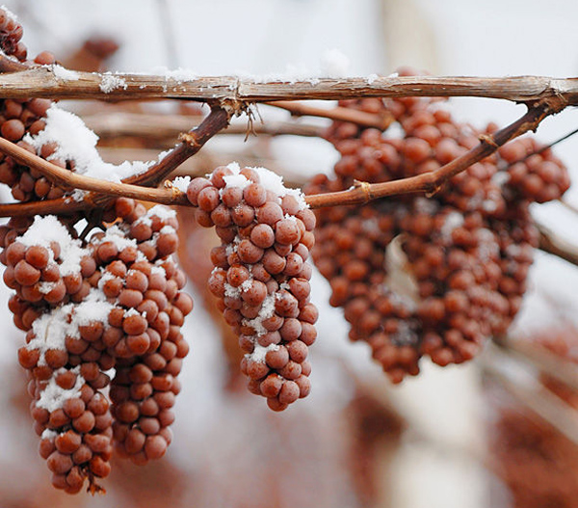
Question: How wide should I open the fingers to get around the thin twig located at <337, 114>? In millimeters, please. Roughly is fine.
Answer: 8 mm

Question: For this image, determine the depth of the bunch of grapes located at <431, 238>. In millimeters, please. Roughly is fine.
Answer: 562 mm

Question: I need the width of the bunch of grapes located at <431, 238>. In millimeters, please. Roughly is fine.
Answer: 127 mm

